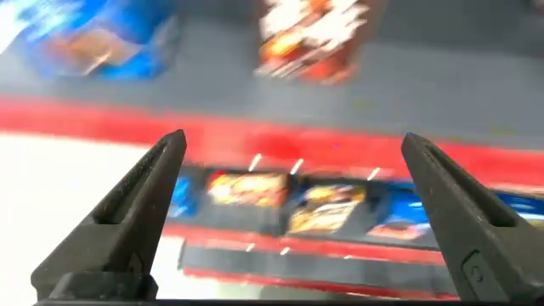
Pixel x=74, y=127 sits 26.9 cm from the camera.
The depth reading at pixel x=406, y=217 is 51.4 cm.
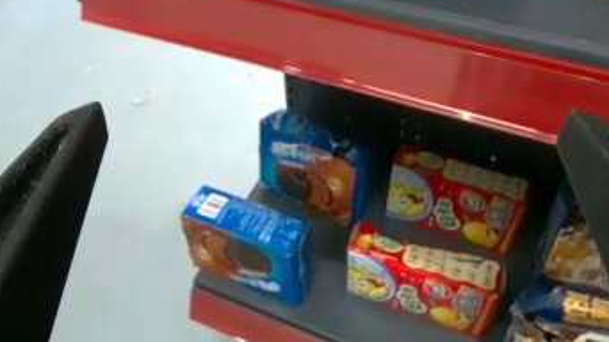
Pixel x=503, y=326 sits 59.7 cm from the camera.
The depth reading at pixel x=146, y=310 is 123.2 cm.
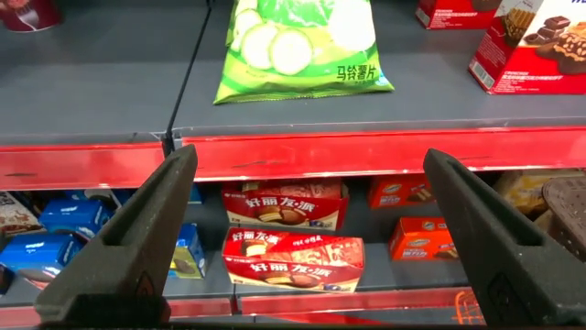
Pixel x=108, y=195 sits 63.0 cm from the camera.
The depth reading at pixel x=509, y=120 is 27.3 cm.
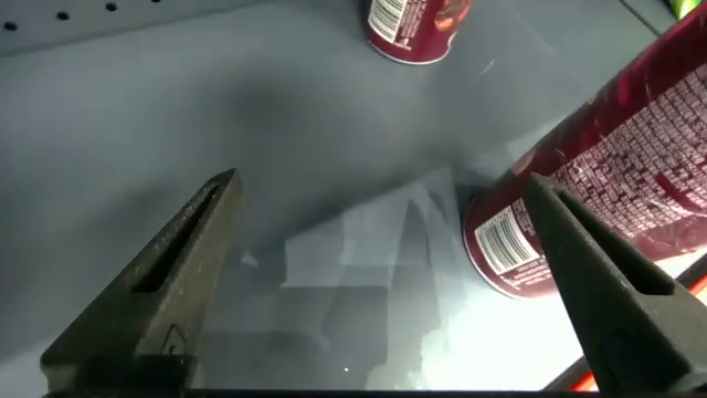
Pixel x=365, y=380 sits 15.3 cm from the camera.
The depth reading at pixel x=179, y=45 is 20.8 cm.
